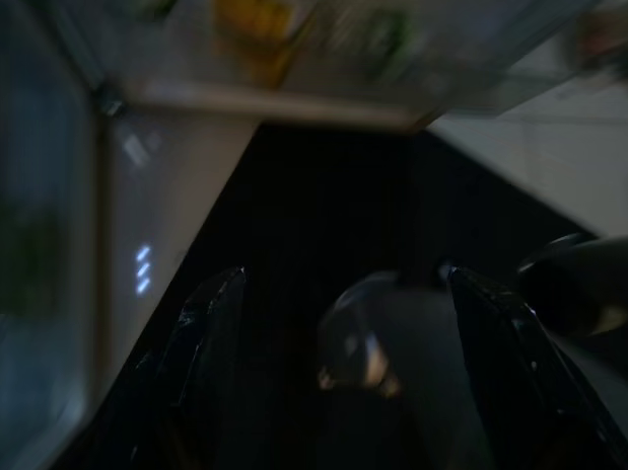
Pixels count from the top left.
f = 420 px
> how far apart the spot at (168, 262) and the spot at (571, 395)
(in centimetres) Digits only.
67.7
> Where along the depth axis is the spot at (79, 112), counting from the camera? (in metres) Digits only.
0.598
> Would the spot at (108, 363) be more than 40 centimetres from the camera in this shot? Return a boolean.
true
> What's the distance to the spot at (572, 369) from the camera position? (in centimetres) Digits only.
7.1
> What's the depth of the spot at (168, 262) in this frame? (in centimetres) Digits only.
68.3
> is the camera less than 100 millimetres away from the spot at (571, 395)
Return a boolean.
true
